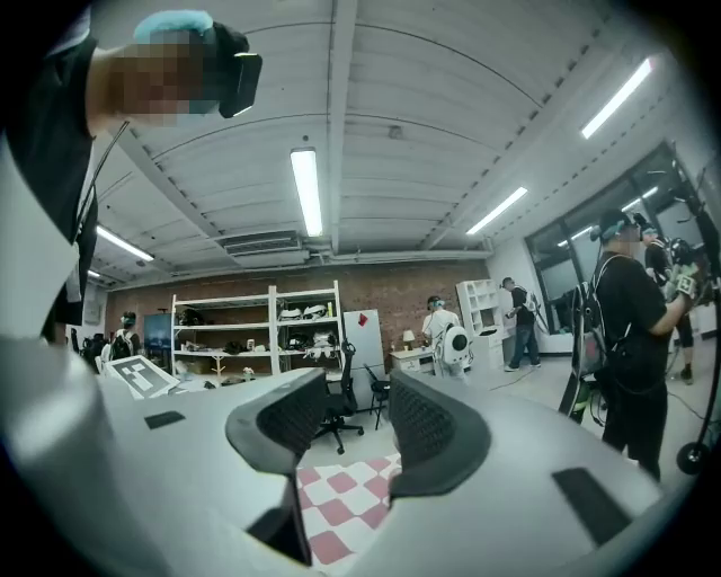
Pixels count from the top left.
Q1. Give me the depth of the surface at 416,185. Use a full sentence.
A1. The depth at the surface at 416,185 is 2.03 metres.

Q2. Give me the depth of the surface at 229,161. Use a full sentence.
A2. The depth at the surface at 229,161 is 1.27 metres.

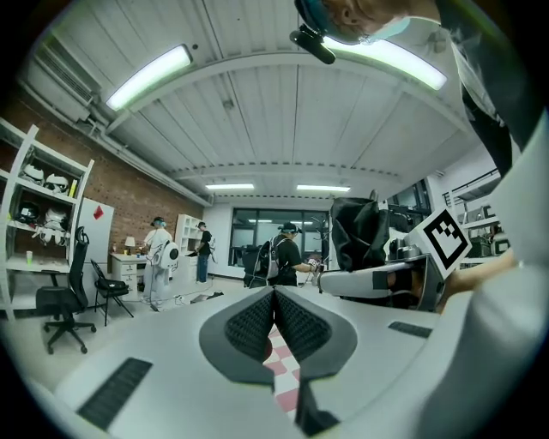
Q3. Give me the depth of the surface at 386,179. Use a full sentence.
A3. The depth at the surface at 386,179 is 2.46 metres.

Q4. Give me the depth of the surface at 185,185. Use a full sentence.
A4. The depth at the surface at 185,185 is 3.71 metres.

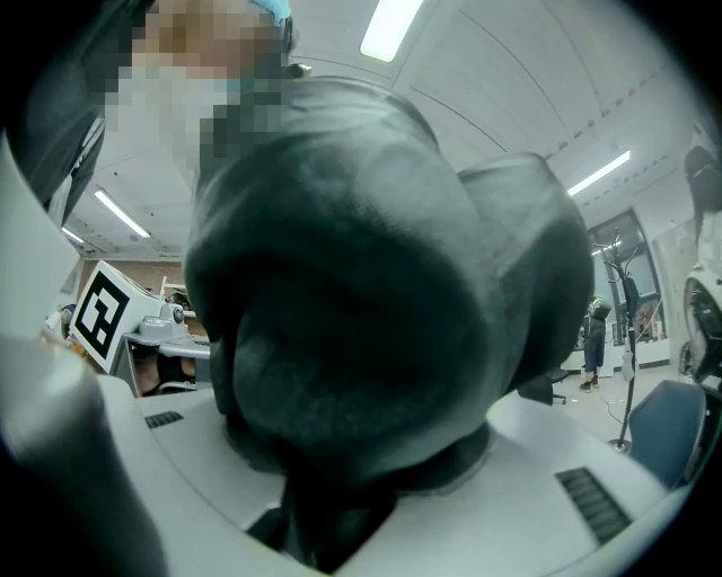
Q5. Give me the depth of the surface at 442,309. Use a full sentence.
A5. The depth at the surface at 442,309 is 0.09 metres.

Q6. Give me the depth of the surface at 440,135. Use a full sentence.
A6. The depth at the surface at 440,135 is 1.25 metres.

